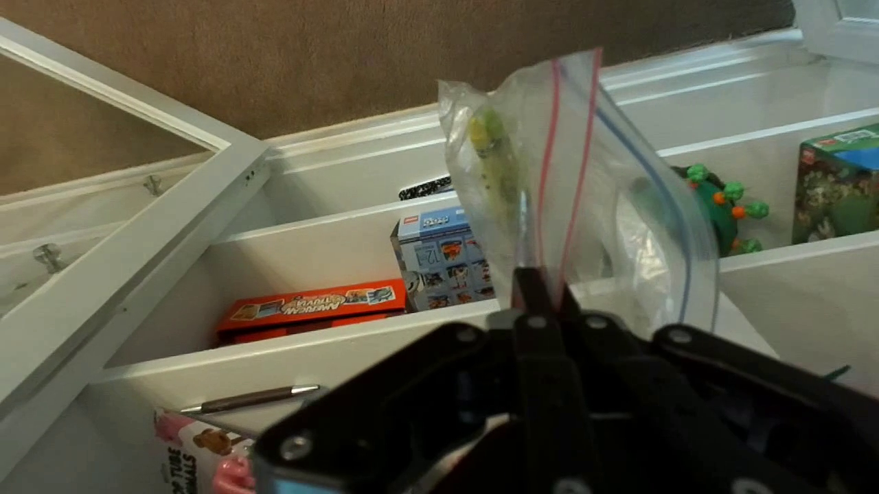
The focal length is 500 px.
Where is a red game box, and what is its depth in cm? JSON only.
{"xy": [272, 316], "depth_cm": 72.7}
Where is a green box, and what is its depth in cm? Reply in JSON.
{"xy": [838, 180], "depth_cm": 61.4}
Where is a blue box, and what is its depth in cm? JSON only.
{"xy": [441, 258], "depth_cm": 67.2}
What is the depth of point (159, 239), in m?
0.609
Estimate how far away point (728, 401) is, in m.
0.112
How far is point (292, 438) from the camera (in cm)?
8.7
